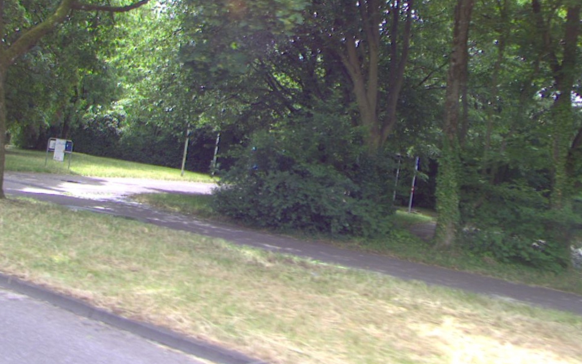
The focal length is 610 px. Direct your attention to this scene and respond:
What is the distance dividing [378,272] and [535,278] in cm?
460

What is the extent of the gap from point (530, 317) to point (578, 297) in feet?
13.1

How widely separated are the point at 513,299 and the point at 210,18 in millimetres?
6224

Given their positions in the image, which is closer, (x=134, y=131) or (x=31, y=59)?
(x=31, y=59)

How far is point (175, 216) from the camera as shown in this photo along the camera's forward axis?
1482 centimetres

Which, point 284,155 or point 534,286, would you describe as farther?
point 284,155

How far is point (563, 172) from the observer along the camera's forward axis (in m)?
13.8

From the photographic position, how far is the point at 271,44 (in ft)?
51.4

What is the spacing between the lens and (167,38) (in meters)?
18.9

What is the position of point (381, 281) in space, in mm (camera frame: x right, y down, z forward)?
(1266, 1371, 8951)

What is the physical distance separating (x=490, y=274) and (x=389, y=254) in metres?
2.02

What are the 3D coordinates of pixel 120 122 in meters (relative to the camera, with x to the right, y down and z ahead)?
(-15.75, -5.30, 54.10)

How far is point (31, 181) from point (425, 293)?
44.0 feet

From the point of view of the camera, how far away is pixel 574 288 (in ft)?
40.0

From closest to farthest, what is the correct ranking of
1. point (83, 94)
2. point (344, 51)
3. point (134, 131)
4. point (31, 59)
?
point (344, 51), point (31, 59), point (83, 94), point (134, 131)

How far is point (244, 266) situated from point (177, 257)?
3.07ft

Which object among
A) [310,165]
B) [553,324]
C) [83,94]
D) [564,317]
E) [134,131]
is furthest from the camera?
[134,131]

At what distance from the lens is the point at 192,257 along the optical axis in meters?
8.55

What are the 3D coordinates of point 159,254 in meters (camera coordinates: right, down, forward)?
(-1.80, 0.95, 8.11)

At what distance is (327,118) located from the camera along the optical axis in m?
14.1

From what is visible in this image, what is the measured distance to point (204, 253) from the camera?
9.09 m

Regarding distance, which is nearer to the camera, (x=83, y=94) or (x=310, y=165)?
(x=310, y=165)

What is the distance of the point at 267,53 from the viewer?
17018 mm
